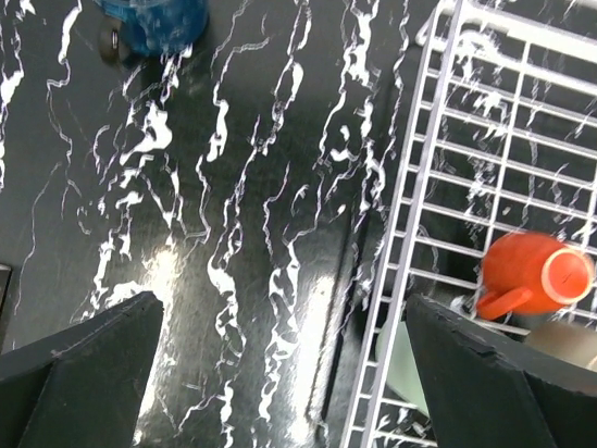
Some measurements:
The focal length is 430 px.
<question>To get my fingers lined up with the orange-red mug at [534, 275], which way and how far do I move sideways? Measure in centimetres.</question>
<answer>right by 17.0 centimetres</answer>
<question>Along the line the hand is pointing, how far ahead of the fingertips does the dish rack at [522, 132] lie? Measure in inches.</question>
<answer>10.0 inches</answer>
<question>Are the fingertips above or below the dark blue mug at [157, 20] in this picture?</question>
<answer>below</answer>
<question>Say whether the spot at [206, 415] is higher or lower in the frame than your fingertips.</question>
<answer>lower</answer>
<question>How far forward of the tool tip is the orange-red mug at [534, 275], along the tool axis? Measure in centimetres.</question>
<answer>9.5 centimetres</answer>
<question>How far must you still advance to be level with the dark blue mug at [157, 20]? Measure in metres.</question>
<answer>0.238 metres</answer>
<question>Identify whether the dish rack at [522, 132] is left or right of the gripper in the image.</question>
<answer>right</answer>
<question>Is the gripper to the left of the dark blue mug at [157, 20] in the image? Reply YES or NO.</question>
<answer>NO</answer>
